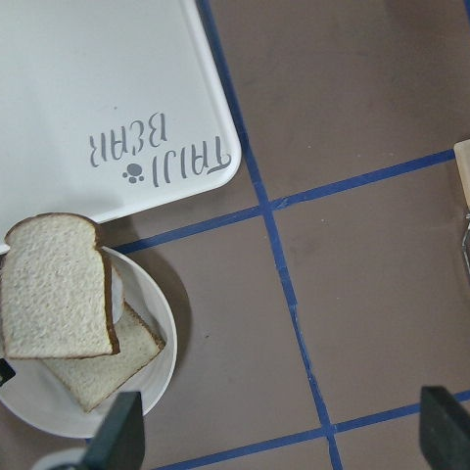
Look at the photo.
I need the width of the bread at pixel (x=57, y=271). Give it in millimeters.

104 mm

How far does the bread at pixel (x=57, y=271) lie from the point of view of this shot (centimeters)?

41.6 cm

